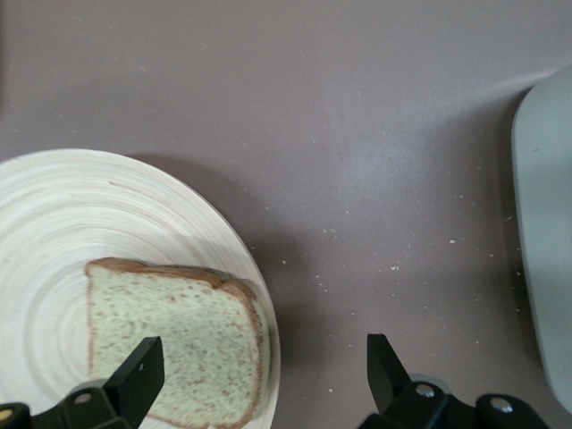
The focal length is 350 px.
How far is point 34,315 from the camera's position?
288 millimetres

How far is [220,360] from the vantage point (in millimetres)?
235

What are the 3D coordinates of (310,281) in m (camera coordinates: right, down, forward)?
(0.018, 0.051, 0.272)

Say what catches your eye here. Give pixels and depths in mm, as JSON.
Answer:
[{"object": "bread", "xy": [174, 335], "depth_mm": 241}]

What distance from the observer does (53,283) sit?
0.928 feet

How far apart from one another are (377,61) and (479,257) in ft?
0.549

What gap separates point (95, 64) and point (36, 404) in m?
0.294

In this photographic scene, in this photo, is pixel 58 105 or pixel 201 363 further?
pixel 58 105

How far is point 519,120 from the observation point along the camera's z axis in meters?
0.233

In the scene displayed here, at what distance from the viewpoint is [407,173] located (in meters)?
0.262

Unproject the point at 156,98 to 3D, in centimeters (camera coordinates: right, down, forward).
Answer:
(-10.7, -9.6, 28.1)

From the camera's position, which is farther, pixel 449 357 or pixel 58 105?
pixel 58 105

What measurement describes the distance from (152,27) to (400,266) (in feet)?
0.907

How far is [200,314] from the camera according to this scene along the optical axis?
23.5 cm

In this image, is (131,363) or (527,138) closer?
(131,363)

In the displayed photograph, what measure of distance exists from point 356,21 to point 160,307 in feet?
0.842

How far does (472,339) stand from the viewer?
25.9 centimetres

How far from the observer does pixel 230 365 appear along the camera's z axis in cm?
23.4
